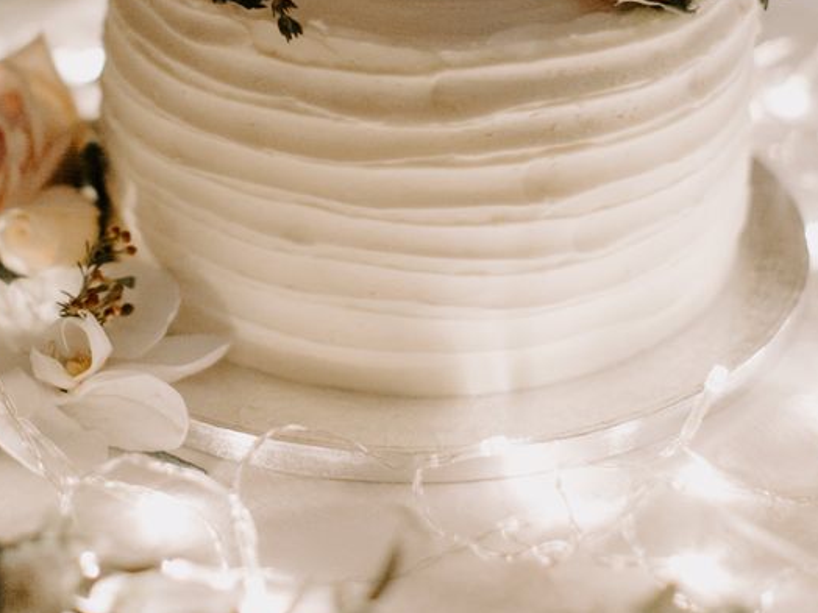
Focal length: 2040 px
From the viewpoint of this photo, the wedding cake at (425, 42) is 23.2in away.
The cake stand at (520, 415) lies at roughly 24.4in from the camera.
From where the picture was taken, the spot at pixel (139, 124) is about 25.0in away.
